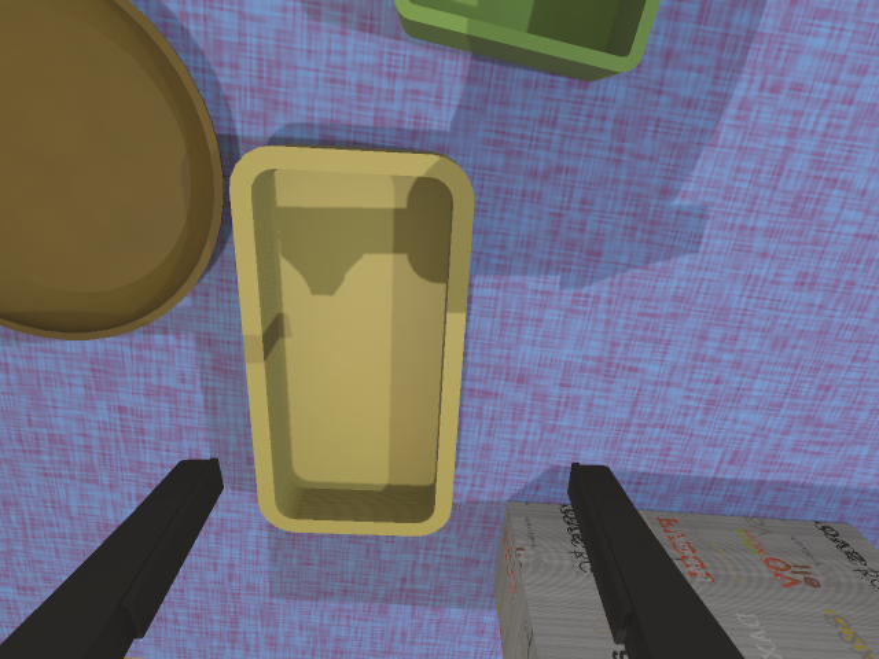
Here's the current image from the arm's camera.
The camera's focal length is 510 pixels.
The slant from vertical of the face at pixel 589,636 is 0 degrees.
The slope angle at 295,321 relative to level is 0 degrees.
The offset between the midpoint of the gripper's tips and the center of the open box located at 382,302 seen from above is 2.3 centimetres.
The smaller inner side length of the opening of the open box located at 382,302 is 7.1 centimetres.
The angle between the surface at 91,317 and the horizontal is 40 degrees.
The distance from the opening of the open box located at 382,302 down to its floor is 2.2 centimetres.
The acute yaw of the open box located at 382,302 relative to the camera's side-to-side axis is 87 degrees.
